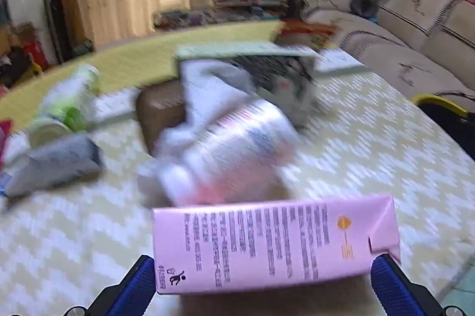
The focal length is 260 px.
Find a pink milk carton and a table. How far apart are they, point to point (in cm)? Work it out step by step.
Pink milk carton: at (277, 243), depth ≈ 11.1 cm
Table: at (53, 289), depth ≈ 12.8 cm
Gap in the image plane ≈ 16.1 cm
Depth gap = 12.8 - 11.1 = 1.7 cm
Distance = √(gap in the image plane² + depth gap²) = √(16.1² + 1.7²) = 16.2 cm
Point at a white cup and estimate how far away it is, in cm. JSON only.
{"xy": [231, 150], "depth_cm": 14.8}
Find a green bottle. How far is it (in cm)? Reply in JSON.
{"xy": [65, 103], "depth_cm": 17.5}
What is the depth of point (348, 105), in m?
0.289
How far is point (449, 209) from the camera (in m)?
0.202
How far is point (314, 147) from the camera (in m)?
0.234
